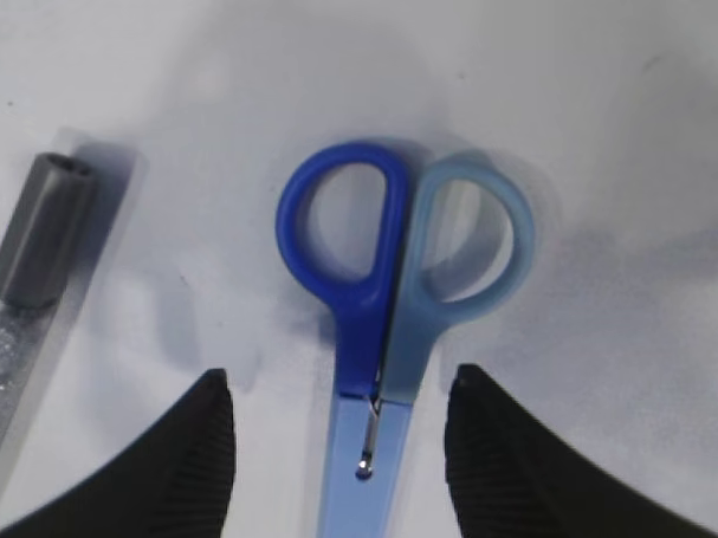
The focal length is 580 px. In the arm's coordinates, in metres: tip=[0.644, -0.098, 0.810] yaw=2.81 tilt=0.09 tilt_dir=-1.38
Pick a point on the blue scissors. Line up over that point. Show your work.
Blue scissors: pixel (381, 356)
Where the gripper would land: (336, 369)
Offset right in the picture ≈ 0.010 m
Offset up in the picture ≈ 0.002 m
Picture right, in the arm's axes = (cos(yaw), sin(yaw)) = (cos(2.81), sin(2.81)) = (-0.946, 0.326)
Picture up, in the arm's axes = (-sin(yaw), cos(yaw)) = (-0.326, -0.946)
Move = offset right · picture right + offset up · picture up = 0.010 · (-0.946, 0.326) + 0.002 · (-0.326, -0.946) = (-0.010, 0.001) m
Target = tip + move = (0.644, -0.098) + (-0.010, 0.001) = (0.634, -0.097) m
Distance to move = √((-0.010)² + 0.001²) = 0.010 m
Lined up before the move (within 0.02 m)? 0.010 < 0.02, so yes
